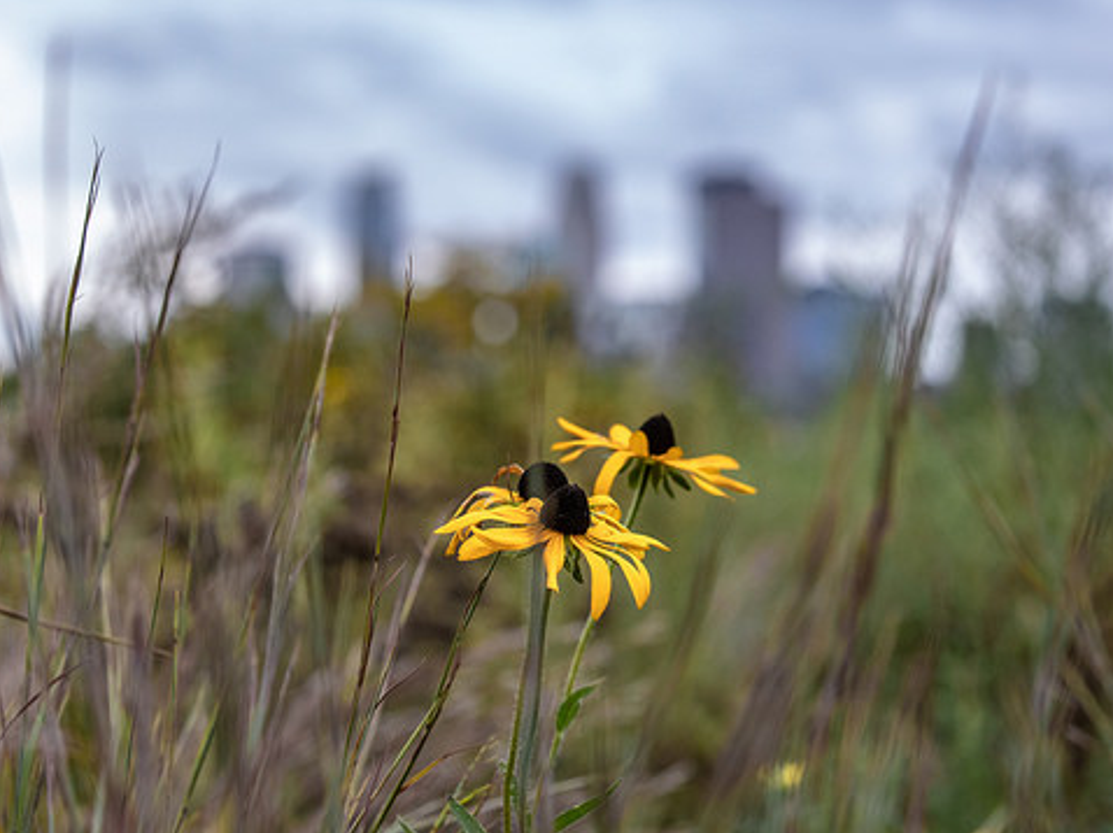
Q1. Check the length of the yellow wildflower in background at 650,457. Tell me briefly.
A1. It measures roughly 7.3 cm.

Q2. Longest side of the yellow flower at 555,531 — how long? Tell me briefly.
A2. Maybe 6.9 cm.

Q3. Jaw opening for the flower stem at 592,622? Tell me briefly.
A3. Maybe 0.4 cm.

